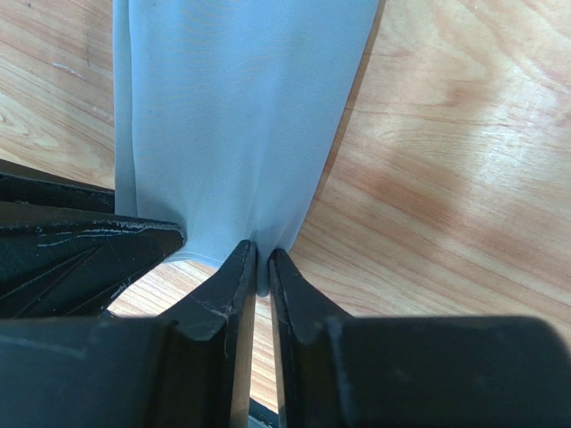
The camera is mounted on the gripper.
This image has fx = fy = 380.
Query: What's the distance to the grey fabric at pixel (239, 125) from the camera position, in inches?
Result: Its depth is about 5.4 in.
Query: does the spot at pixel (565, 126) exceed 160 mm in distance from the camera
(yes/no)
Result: No
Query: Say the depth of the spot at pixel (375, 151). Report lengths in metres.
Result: Close to 0.125 m.
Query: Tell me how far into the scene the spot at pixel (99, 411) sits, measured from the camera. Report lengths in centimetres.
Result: Estimated at 2.9 cm.
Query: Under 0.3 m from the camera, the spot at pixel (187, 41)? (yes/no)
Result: Yes
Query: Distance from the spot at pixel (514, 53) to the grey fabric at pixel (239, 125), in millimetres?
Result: It comes to 84 mm.
